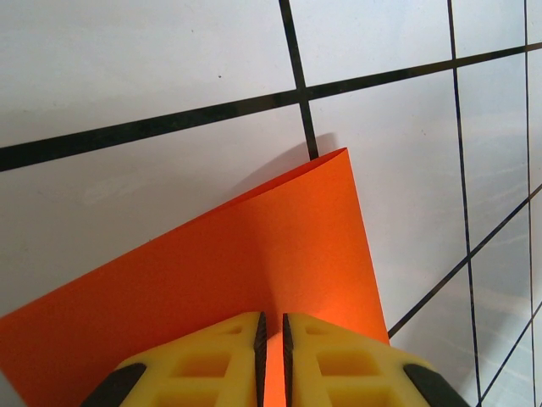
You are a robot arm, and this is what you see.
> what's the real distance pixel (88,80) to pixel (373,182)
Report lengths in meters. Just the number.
0.096
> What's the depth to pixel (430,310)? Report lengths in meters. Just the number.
0.158
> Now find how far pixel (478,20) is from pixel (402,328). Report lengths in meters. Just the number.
0.155
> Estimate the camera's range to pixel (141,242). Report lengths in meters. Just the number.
0.074
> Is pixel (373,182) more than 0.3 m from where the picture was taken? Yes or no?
no
